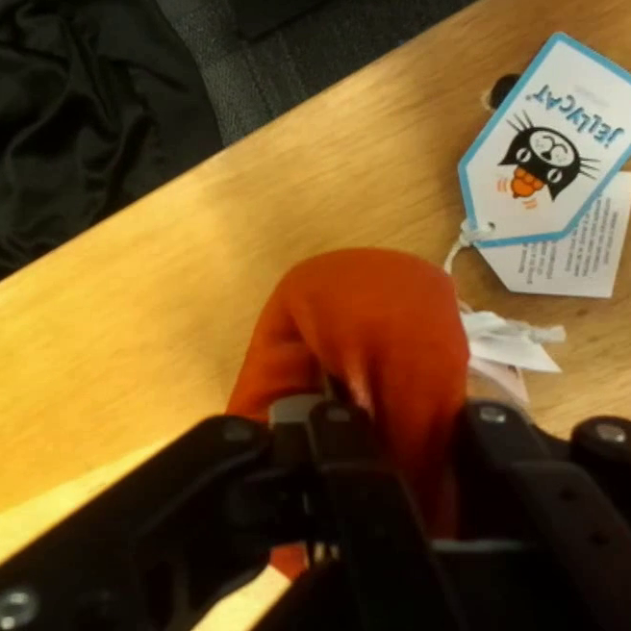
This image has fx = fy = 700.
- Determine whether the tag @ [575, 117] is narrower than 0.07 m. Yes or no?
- yes
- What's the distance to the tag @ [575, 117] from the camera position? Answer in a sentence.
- Seen from the camera, the tag @ [575, 117] lies at a depth of 17.0 cm.
